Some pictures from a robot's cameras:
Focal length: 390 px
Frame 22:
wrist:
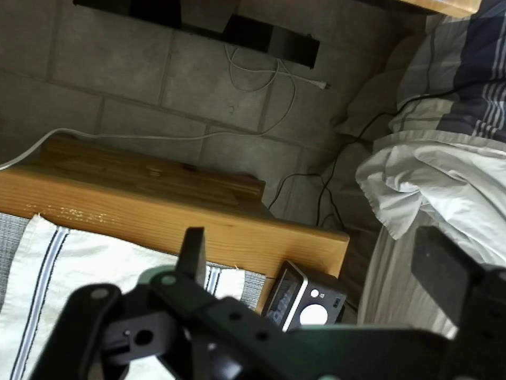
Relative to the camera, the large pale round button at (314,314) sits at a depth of 54 centimetres.
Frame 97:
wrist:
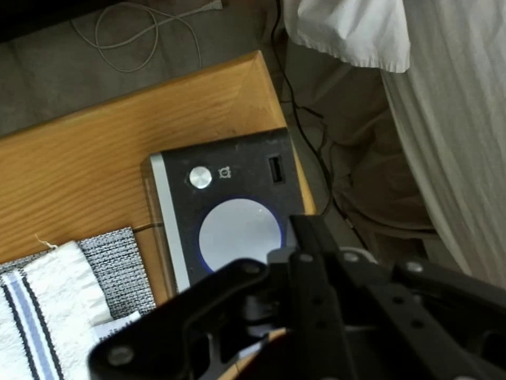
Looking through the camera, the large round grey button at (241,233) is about 19 centimetres away.
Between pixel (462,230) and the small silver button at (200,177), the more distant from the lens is pixel (462,230).
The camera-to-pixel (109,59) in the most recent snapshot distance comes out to 86 centimetres.
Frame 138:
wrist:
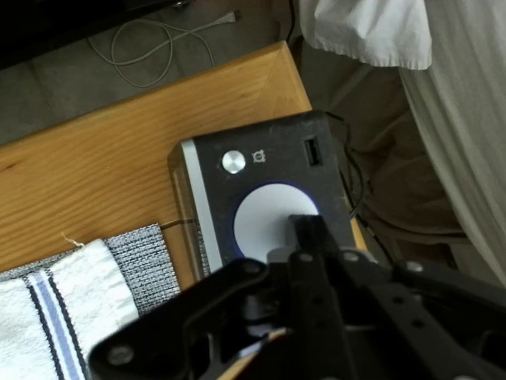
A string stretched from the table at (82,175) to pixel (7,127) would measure 77 centimetres.
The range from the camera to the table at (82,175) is 24 centimetres.
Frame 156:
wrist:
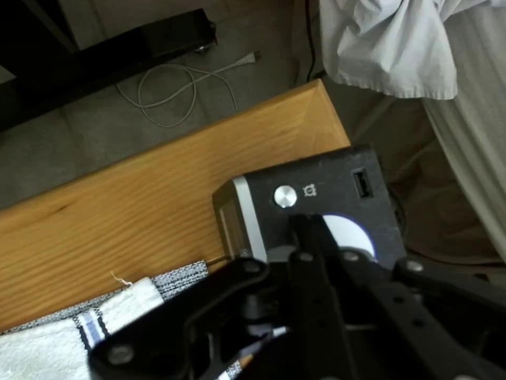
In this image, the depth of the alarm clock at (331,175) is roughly 18 centimetres.
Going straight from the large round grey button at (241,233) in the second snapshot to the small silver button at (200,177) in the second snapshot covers 3 centimetres.
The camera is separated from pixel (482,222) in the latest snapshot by 56 centimetres.
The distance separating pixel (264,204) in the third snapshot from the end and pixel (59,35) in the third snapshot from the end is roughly 85 centimetres.
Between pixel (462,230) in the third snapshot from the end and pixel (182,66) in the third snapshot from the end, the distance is 66 centimetres.
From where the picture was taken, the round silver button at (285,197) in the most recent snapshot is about 18 centimetres away.
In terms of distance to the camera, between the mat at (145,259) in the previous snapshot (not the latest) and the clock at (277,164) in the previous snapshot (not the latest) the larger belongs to the mat.
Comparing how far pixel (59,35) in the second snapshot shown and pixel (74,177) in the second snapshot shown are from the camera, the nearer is pixel (74,177) in the second snapshot shown.
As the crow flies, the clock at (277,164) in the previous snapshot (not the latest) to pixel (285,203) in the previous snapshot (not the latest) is 2 centimetres.
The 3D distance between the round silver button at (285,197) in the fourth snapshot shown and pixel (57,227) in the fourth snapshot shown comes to 15 centimetres.
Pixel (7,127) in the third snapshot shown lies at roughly 85 centimetres from the camera.
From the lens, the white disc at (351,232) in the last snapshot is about 18 centimetres away.
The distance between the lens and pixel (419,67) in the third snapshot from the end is 49 centimetres.
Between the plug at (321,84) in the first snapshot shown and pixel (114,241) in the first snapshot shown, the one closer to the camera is pixel (114,241) in the first snapshot shown.
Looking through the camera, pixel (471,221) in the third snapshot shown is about 56 centimetres away.
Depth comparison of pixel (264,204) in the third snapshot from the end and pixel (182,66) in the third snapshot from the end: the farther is pixel (182,66) in the third snapshot from the end.
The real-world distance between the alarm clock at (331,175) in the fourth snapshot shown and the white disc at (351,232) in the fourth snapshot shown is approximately 3 centimetres.
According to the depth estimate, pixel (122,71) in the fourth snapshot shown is 78 centimetres from the camera.
